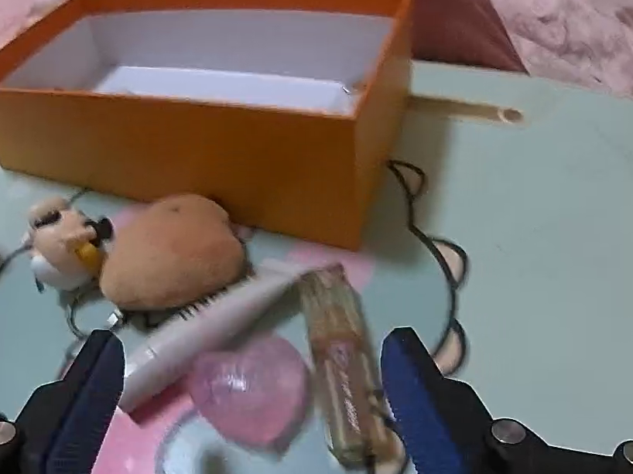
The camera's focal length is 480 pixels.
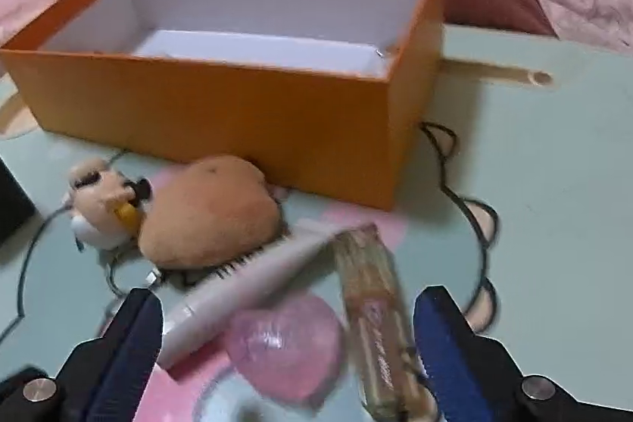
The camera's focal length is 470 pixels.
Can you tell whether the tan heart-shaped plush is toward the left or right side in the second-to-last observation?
left
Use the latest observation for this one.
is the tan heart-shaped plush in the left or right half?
left
